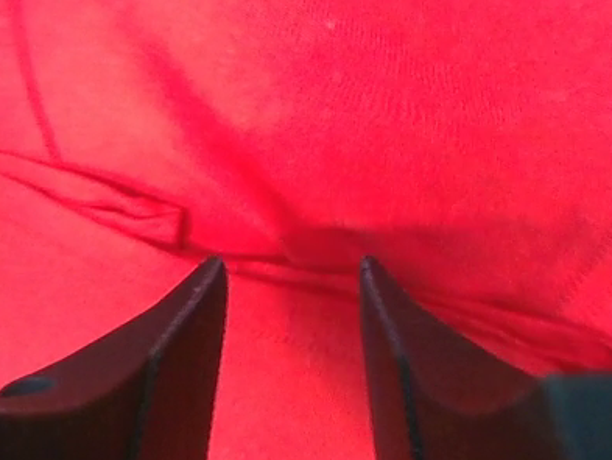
The additional distance from the camera to point [56, 191], beyond point [204, 357], is 3.3 in.
For point [461, 106] versus point [265, 215], the deeper object is point [265, 215].
Measured point to point, point [346, 403] and point [56, 191] are 4.5 in apart.
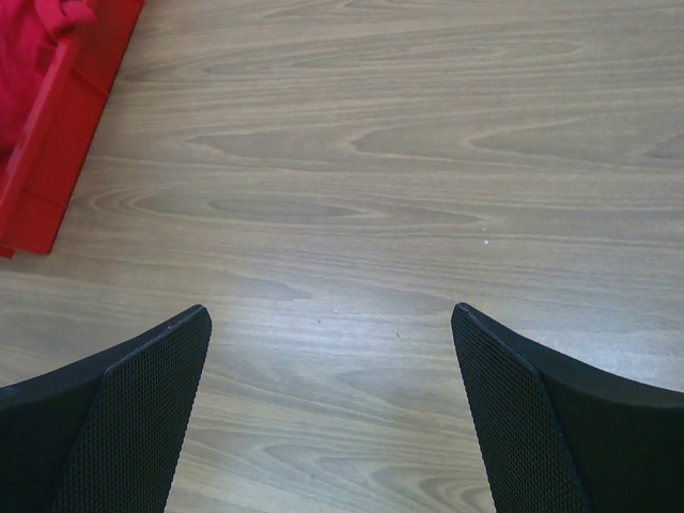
The additional distance from the camera to point [119, 241], beyond point [368, 192], is 2.5 in.
For point [456, 182] versus point [79, 216], the deeper object is point [79, 216].
Measured point to point, point [156, 221] and point [79, 216] are 4.3 in apart.
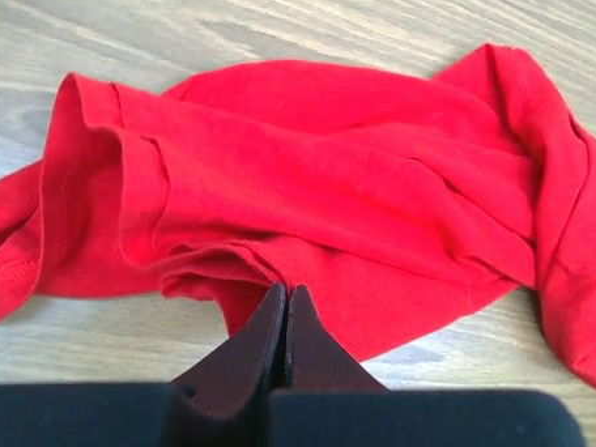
The additional distance from the camera to point [515, 54], beyond point [141, 251], is 3.4 in.
For point [127, 357] versus point [289, 364], the deeper object is point [127, 357].
Measured point to point, point [42, 183] and point [127, 357] are 3.5 in apart.
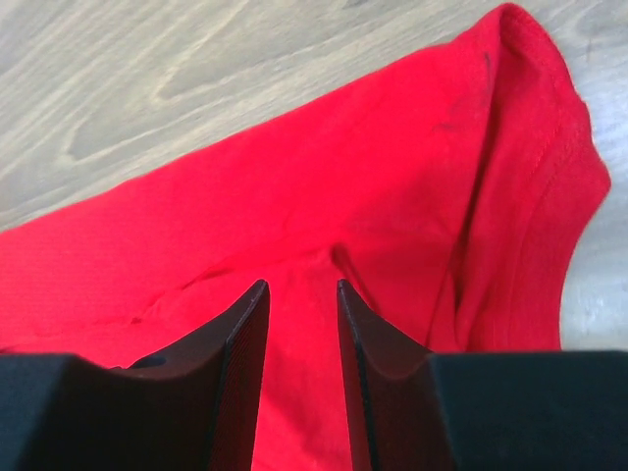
The additional distance from the camera to point [448, 258], beyond point [142, 389], is 5.0 in.
For point [34, 80] versus point [506, 252], the deeper object is point [34, 80].
Measured point to point, point [362, 131] and point [506, 252] are 3.3 in apart.
